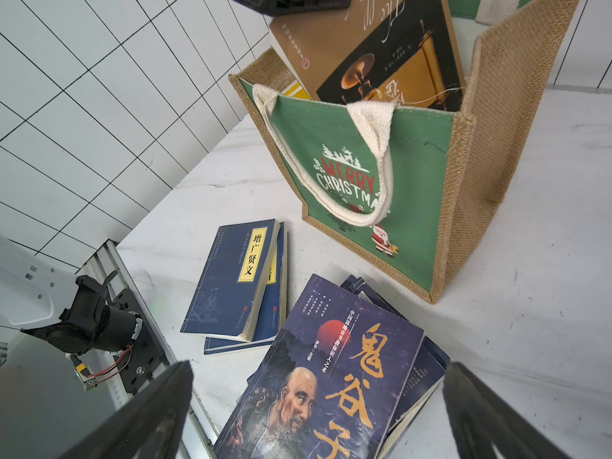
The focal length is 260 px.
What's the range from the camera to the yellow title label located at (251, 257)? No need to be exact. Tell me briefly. That's 0.42 m.
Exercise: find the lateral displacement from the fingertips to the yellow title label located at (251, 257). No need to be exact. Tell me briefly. Should be 0.11 m to the left.
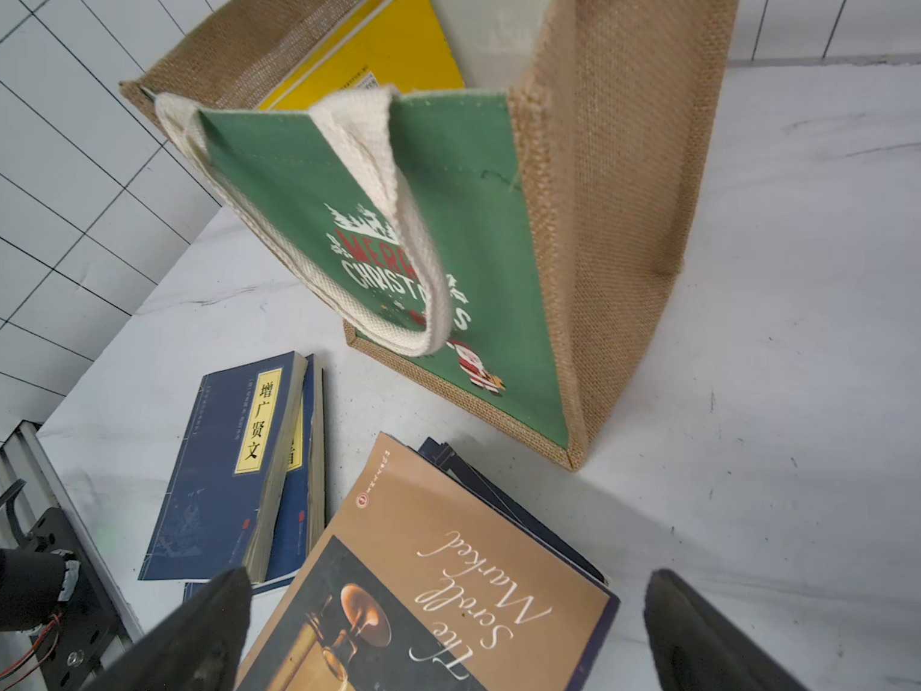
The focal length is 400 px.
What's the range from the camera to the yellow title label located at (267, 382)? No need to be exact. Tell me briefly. That's 0.38 m.
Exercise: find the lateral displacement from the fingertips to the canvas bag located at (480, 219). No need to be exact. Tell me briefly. Should be 0.01 m to the right.
